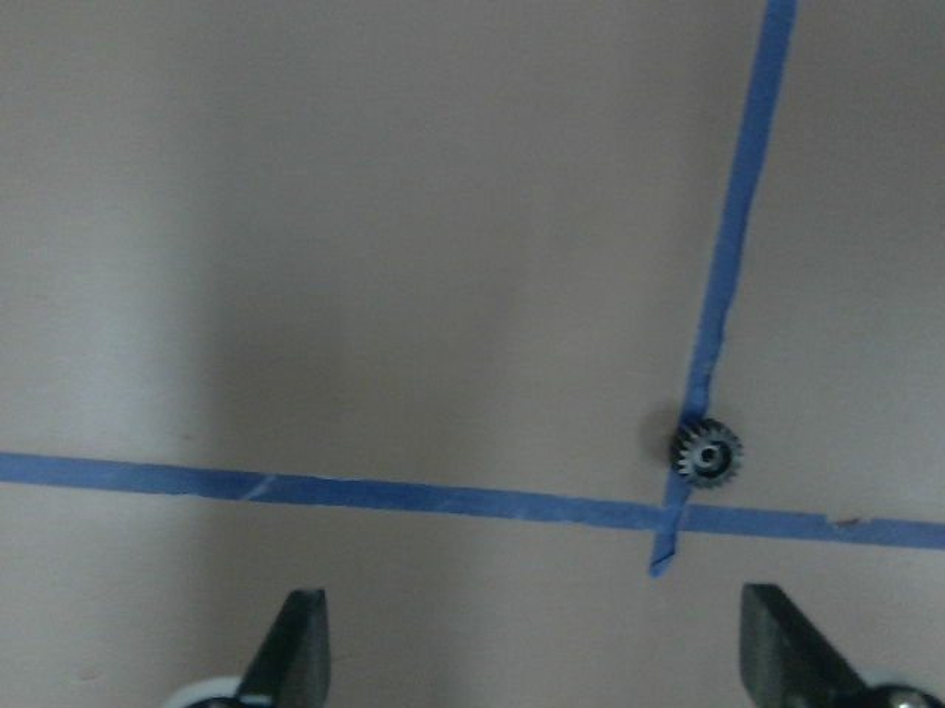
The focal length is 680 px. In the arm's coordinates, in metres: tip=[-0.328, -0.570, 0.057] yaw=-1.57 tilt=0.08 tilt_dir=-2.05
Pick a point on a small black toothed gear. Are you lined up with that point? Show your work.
Small black toothed gear: pixel (706, 449)
Going straight down, the gripper lands at: (500, 496)
Error right in the image ≈ 0.069 m
Error up in the image ≈ 0.016 m
Image right, in the arm's axes = (cos(yaw), sin(yaw)) = (cos(-1.57), sin(-1.57)) = (0.001, -1.000)
Image up, in the arm's axes = (-sin(yaw), cos(yaw)) = (1.000, 0.001)
Move = error right × image right + error up × image up = 0.069 × (0.001, -1.000) + 0.016 × (1.000, 0.001) = (0.016, -0.069) m
New position = tip + move = (-0.328, -0.570) + (0.016, -0.069) = (-0.312, -0.639) m
Distance to move = √(0.016² + (-0.069)²) = 0.071 m
Lined up (within 0.02 m)? 0.071 ≥ 0.02, so no
